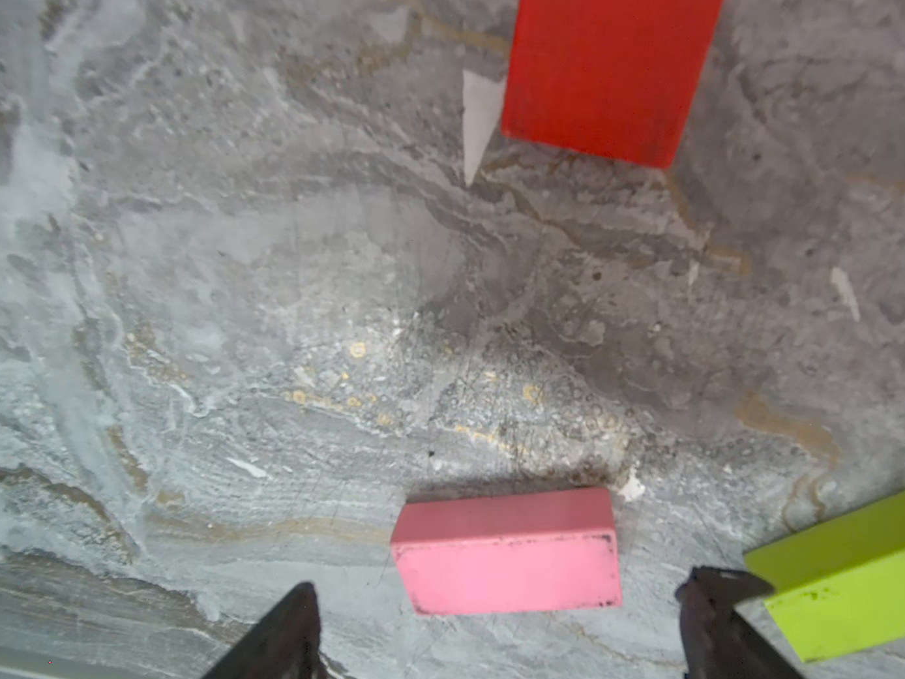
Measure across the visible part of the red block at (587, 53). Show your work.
Real span ≈ 2.8 cm
Edges: (513, 42), (700, 71)
Span in the image = √((700 − 513)² + (71 − 42)²) = 189 px
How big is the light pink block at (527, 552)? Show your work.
Real span ≈ 5.7 cm
Edges: (396, 564), (616, 545)
Span in the image = √((616 − 396)² + (564 − 545)²) = 221 px
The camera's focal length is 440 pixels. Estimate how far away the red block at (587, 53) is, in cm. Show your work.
Depth = focal length × real span ÷ span in the image = 440 × 2.8 ÷ 189 = 6.5 cm
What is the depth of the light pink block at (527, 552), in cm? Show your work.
Depth = focal length × real span ÷ span in the image = 440 × 5.7 ÷ 221 = 11.3 cm
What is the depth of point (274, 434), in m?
0.120
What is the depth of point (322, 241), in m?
0.096
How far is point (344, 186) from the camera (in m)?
0.091
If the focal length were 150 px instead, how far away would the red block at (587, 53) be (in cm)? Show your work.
Depth = focal length × real span ÷ span in the image = 150 × 2.8 ÷ 189 = 2.2 cm
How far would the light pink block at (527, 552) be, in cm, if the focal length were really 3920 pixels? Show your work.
Depth = focal length × real span ÷ span in the image = 3920 × 5.7 ÷ 221 = 101.1 cm
